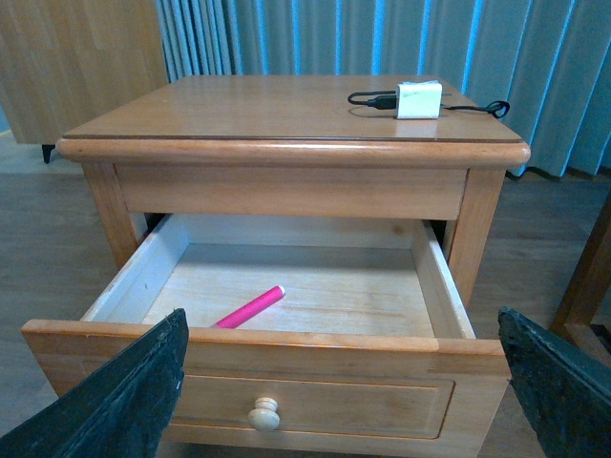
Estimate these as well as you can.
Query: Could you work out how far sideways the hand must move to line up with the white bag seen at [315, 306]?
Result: I'd need a view that shows the white bag, and this one doesn't.
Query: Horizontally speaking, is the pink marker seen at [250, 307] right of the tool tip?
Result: no
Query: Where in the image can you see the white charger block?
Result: [419, 100]
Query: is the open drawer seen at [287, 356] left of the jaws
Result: yes
